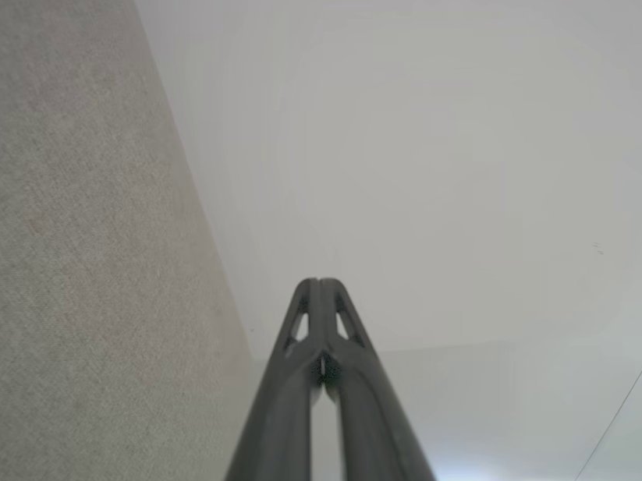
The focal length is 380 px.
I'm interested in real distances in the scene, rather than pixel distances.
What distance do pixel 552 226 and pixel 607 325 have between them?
11.42 inches

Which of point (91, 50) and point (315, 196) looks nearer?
point (91, 50)

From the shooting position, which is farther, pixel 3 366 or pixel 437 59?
pixel 437 59

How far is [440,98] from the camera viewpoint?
20.64 inches

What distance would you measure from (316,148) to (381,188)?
0.396 ft

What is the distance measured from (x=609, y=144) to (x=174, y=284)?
1.940ft

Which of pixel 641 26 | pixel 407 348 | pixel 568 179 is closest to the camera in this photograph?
pixel 641 26

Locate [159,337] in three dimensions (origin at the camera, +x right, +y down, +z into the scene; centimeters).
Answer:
(-12.4, 7.4, 29.4)

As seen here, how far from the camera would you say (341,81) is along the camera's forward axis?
52.3 centimetres

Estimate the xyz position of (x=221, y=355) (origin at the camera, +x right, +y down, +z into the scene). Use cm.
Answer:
(-11.3, 13.2, 43.9)

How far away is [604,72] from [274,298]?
25.05 inches

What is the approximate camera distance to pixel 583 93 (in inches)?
19.01

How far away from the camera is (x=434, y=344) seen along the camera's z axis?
83.6cm

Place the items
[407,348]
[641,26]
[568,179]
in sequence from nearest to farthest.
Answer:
[641,26]
[568,179]
[407,348]

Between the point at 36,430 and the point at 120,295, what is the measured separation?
0.090 m

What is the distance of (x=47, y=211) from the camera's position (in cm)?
19.5

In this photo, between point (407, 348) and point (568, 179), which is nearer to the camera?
point (568, 179)

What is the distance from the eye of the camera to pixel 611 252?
0.637m

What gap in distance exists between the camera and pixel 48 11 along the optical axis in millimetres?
209

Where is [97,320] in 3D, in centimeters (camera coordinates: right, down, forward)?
(-13.2, 4.7, 22.5)

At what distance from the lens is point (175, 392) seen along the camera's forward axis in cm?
31.3

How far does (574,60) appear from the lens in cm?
46.0

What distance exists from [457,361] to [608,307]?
0.312 meters
